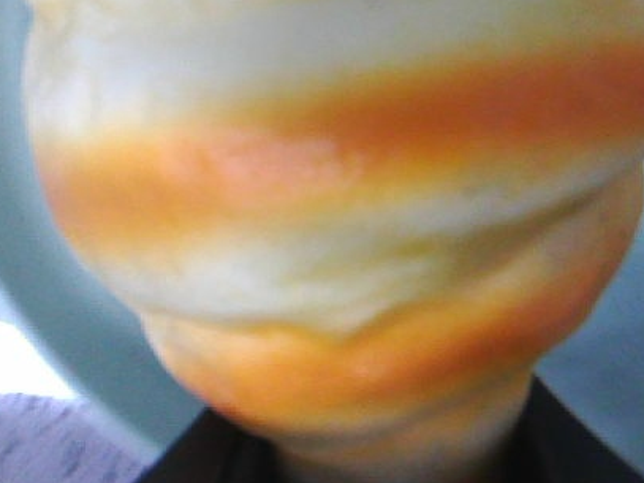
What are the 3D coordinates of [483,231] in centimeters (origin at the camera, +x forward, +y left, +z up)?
(6.9, -1.4, 0.1)

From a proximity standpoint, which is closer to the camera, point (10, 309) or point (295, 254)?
point (295, 254)

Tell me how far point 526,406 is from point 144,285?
0.151ft

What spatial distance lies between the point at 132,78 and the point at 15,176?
10.4 centimetres

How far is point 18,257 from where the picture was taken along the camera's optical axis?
16.5 centimetres

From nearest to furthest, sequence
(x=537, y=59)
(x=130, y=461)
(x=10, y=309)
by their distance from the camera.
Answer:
(x=537, y=59)
(x=10, y=309)
(x=130, y=461)

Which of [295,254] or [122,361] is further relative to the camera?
[122,361]

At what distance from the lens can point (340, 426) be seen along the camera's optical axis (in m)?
0.078

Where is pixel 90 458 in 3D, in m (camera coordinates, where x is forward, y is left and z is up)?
(0.186, 0.052, -0.049)

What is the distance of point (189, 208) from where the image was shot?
2.79 inches

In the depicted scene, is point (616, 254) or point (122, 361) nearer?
point (616, 254)

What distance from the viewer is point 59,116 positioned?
76 millimetres

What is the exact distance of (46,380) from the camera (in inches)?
7.25

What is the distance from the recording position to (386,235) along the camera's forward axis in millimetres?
67

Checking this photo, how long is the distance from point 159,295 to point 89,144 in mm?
17

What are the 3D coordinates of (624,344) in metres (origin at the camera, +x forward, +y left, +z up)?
(0.168, -0.066, -0.022)

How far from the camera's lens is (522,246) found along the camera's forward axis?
0.072 metres

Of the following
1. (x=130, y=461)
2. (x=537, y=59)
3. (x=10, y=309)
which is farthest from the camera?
(x=130, y=461)

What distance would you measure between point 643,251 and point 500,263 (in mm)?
111

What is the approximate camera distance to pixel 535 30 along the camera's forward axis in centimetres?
6.8

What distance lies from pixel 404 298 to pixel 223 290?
0.67 inches

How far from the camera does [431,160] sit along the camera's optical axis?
65mm
